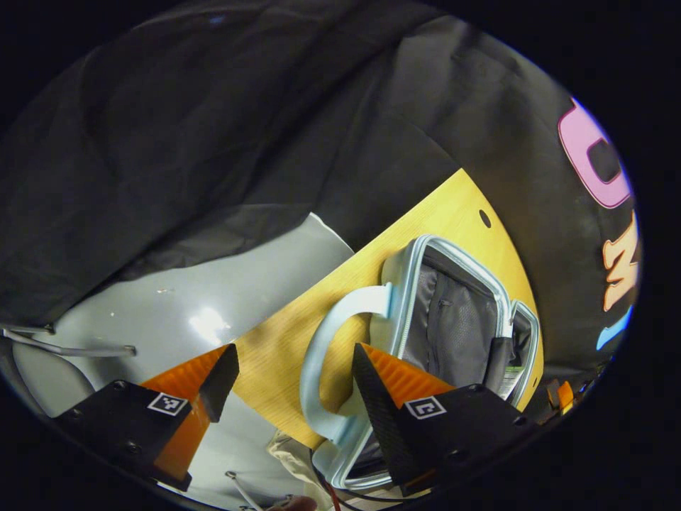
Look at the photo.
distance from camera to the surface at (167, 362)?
about 61.7 cm
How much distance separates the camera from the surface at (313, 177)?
about 77.8 cm
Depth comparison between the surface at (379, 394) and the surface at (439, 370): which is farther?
the surface at (439, 370)
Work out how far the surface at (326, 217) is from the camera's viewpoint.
about 114.5 cm
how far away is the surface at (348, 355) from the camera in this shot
about 19.9 cm
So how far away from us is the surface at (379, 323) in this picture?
about 19.4 cm
